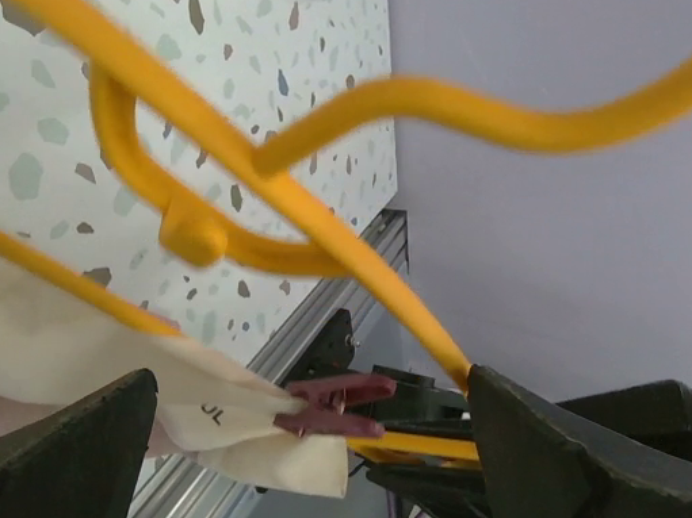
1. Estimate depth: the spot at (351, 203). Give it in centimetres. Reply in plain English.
Along the camera's viewing axis, the spot at (351, 203) is 56.5 centimetres out.
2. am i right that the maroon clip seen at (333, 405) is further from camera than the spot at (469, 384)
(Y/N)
Y
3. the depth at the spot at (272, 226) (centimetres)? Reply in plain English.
The camera's distance to the spot at (272, 226) comes out to 43.2 centimetres.
